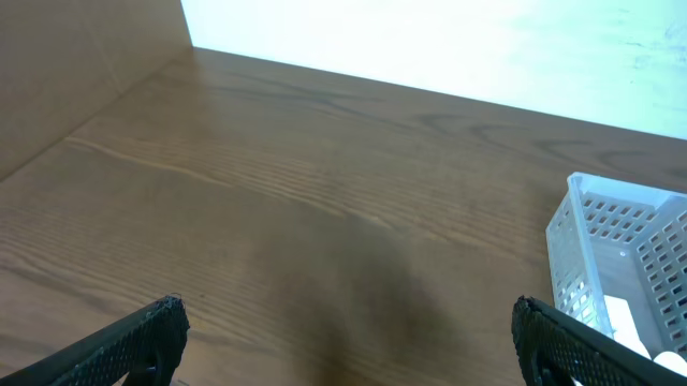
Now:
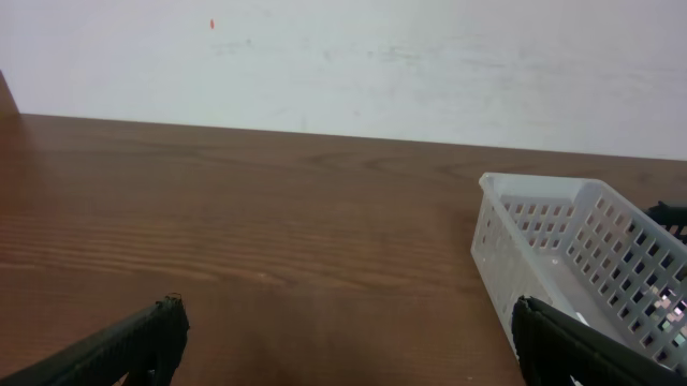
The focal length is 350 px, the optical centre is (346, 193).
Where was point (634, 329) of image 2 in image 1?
[669, 324]
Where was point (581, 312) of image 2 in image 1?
[628, 300]
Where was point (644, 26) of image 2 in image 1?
out of view
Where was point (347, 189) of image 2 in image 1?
[449, 153]
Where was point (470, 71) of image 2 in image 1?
[600, 48]
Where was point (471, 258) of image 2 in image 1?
[544, 237]
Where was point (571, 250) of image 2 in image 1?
[641, 248]
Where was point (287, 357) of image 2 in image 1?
[389, 280]
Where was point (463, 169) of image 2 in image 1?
[563, 147]
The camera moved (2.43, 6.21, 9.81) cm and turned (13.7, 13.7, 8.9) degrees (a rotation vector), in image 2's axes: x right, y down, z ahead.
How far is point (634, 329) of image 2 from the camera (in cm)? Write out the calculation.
In image 1: (669, 324)
Lens distortion: small
Without the rotation = (669, 324) rotated by (-13.7, -13.7, -8.9) degrees = (582, 352)
Shift in x = 582 - 634 = -52 px
Pixels from centre = 582 - 346 = 236 px
Depth = (focal length * move right - pixels from centre * move ahead) / shift = (350 * 2.43 - 236 * 9.81) / (-52) = (850.5 - 2315.16) / (-52) = -1464.66 / (-52) = 28.2 cm
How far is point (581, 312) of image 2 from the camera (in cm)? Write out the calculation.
In image 1: (628, 300)
Lens distortion: small
Without the rotation = (628, 300) rotated by (-13.7, -13.7, -8.9) degrees = (545, 337)
Shift in x = 545 - 581 = -36 px
Pixels from centre = 545 - 346 = 199 px
Depth = (focal length * move right - pixels from centre * move ahead) / shift = (350 * 2.43 - 199 * 9.81) / (-36) = (850.5 - 1952.19) / (-36) = -1101.69 / (-36) = 30.6 cm
